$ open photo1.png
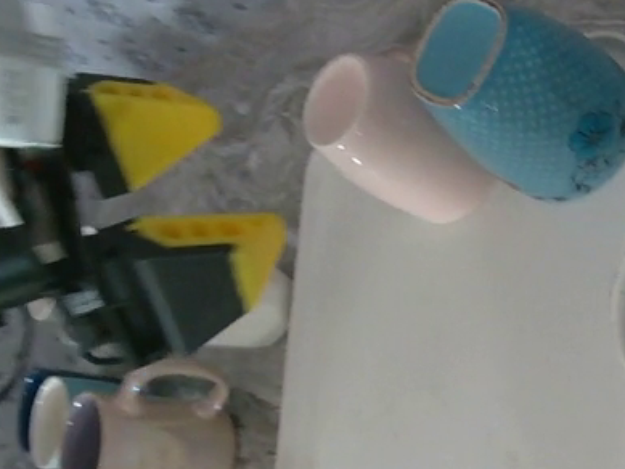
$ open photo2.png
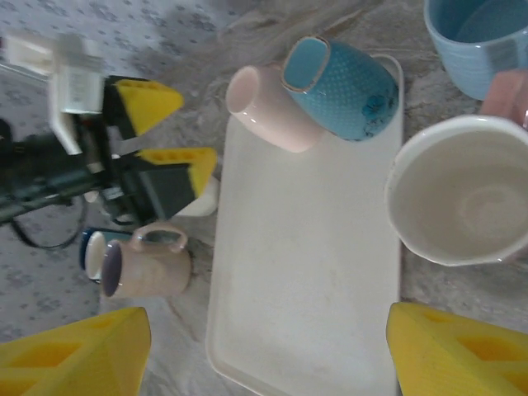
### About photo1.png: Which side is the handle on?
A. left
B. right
A.

